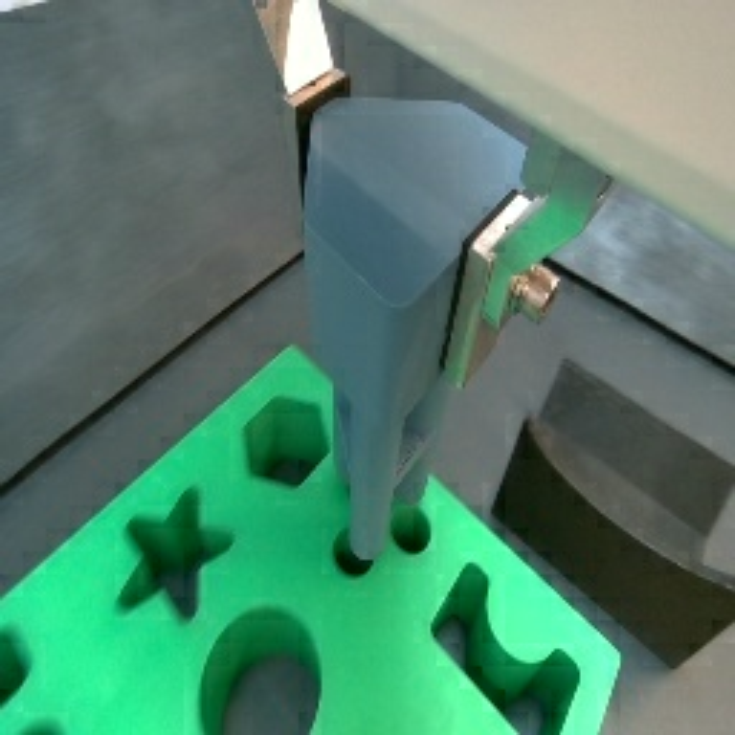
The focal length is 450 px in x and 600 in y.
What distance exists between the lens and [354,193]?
127 mm

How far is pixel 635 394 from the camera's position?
1.193ft

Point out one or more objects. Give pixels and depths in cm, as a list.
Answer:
- green block (162, 647): 19.8 cm

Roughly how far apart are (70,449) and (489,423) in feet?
0.988

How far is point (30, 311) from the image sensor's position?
0.973ft

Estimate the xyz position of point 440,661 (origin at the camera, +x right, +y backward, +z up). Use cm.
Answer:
(3.7, -20.1, -9.8)

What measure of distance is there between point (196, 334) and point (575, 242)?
1.252 ft

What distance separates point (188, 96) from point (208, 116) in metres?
0.019

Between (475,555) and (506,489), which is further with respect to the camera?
(506,489)

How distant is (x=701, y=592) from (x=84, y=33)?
0.468 metres

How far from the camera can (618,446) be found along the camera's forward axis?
0.312 metres

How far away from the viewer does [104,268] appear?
12.85 inches

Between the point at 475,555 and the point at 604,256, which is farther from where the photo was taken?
the point at 604,256

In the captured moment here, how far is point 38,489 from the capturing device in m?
0.292

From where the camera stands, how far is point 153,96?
35.4cm

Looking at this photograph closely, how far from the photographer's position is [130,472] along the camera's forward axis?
303 millimetres

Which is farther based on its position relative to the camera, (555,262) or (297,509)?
(555,262)

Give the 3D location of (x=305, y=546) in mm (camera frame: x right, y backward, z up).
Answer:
(-27, -228, -67)
